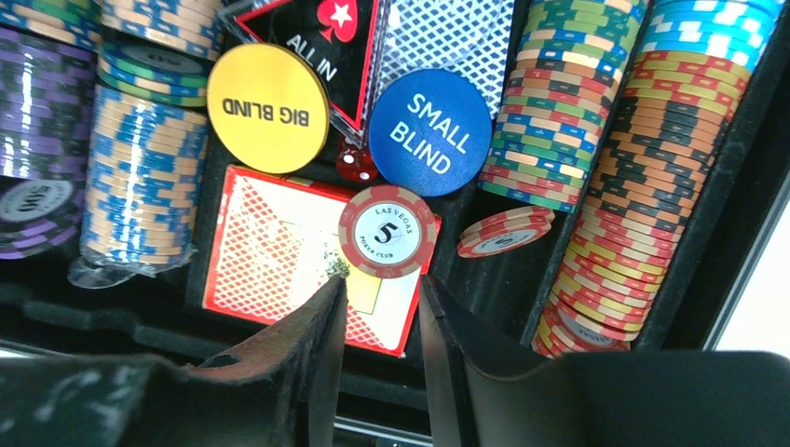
What's the blue button at (429,129)'s width?
[A] 0.5 in
[B] 1.9 in
[C] 1.0 in
Answer: [B] 1.9 in
What distance separates the yellow button at (267,95) from the camera?
[A] 10.0 in
[B] 5.8 in
Answer: [B] 5.8 in
